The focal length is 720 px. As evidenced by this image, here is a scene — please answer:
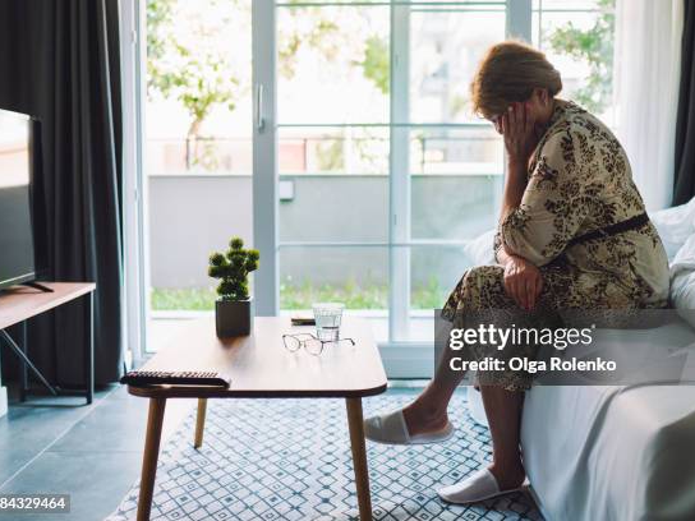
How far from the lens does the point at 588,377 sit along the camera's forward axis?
1654 millimetres

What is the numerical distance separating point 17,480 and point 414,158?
208 centimetres

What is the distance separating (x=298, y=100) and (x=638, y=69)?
1506 mm

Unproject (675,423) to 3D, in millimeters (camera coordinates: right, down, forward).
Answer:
(560, 278, 1220)

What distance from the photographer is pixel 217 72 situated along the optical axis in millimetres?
6925

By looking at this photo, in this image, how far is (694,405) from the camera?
131 cm

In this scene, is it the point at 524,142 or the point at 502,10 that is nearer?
the point at 524,142

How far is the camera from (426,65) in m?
3.30

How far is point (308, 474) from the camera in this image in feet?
7.14

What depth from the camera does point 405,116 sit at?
10.8 ft

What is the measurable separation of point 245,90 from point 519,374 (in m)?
5.64

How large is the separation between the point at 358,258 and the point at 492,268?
1.50 meters

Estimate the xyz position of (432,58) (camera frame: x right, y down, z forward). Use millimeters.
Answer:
(389, -926, 3289)

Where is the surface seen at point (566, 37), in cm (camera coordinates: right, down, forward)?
(101, -103, 331)

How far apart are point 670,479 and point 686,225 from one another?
1536mm

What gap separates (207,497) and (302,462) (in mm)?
357

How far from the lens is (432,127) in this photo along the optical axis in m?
3.30

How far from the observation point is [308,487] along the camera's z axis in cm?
208

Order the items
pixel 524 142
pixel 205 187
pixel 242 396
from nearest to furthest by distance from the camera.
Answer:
pixel 242 396 → pixel 524 142 → pixel 205 187

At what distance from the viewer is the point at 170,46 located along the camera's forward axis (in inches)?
268

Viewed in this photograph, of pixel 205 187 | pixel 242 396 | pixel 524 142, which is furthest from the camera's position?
pixel 205 187

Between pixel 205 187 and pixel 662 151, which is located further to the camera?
pixel 205 187

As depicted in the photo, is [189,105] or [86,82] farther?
[189,105]
